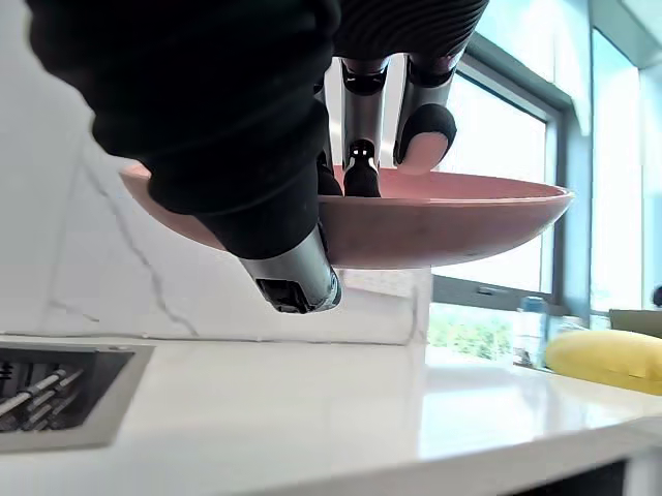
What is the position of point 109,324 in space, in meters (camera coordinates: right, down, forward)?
(-0.335, 0.101, 0.489)

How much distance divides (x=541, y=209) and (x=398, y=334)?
69.3cm

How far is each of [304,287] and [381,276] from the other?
24.89 inches

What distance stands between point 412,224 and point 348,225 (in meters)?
0.021

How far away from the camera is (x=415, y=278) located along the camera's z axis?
2.484ft

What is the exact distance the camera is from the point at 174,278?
529 millimetres

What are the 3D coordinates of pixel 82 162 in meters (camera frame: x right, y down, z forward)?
(-0.363, -0.149, 0.469)

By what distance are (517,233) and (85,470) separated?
144mm

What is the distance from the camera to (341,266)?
112 millimetres

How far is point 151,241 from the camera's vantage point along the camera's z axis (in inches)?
20.25

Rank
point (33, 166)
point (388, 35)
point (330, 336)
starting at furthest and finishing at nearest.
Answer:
1. point (330, 336)
2. point (33, 166)
3. point (388, 35)

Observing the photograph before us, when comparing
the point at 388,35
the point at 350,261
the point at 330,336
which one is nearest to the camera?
the point at 388,35

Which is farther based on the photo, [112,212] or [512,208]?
[112,212]

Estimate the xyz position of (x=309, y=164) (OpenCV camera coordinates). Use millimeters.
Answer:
(-3, -21, 69)

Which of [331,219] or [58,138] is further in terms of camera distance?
[58,138]

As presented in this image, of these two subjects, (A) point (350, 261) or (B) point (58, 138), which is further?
(B) point (58, 138)

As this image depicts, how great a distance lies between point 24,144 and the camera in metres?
0.435

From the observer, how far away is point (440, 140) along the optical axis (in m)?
0.123

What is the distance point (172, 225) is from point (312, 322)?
1.827 ft

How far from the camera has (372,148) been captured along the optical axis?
0.406 ft

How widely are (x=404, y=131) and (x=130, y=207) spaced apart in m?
0.507

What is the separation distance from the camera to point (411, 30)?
0.074 metres

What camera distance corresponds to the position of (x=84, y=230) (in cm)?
47.6
